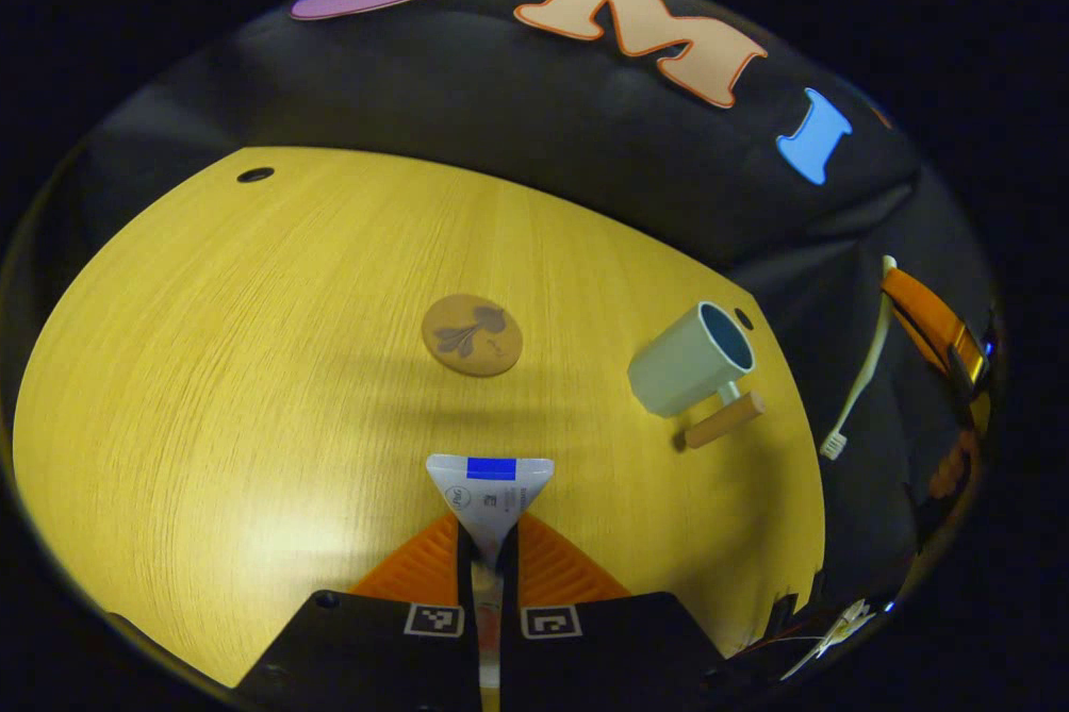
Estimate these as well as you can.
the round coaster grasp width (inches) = 3.5
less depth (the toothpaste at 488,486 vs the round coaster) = toothpaste
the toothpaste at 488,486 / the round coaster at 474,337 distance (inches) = 7.4
